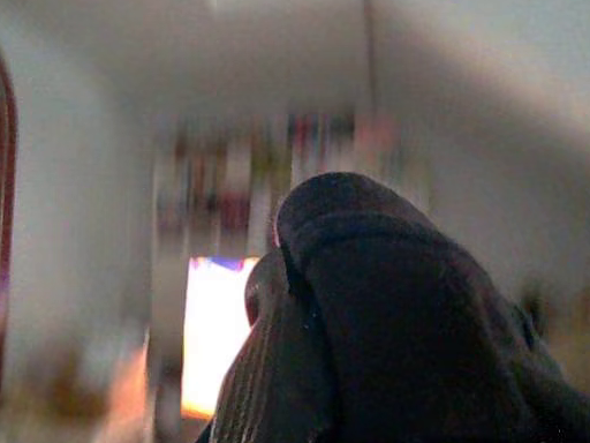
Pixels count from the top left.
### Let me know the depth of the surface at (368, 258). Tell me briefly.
The distance between the lens and the surface at (368, 258) is 7.1 cm.

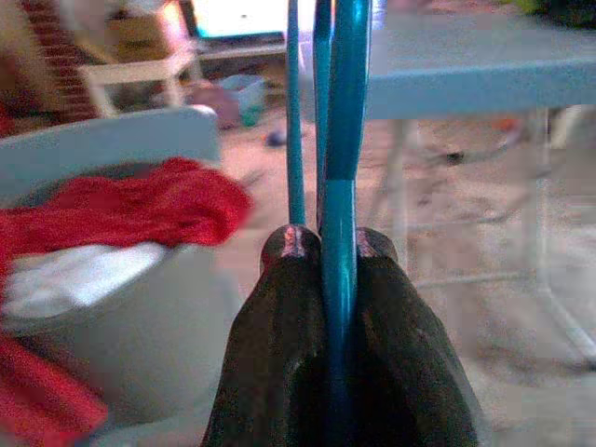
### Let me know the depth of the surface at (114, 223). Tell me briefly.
The distance between the lens and the surface at (114, 223) is 40.1 cm.

